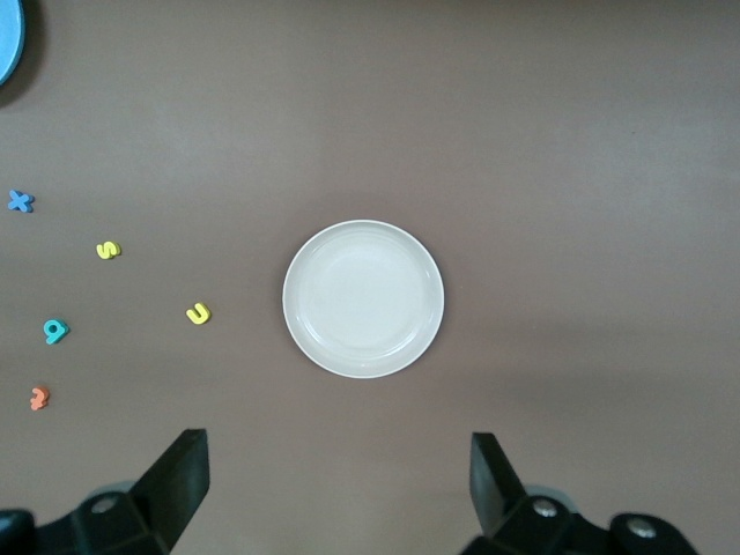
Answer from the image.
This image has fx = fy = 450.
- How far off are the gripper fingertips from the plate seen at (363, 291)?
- 0.409m.
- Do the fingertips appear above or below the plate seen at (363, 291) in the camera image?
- Below.
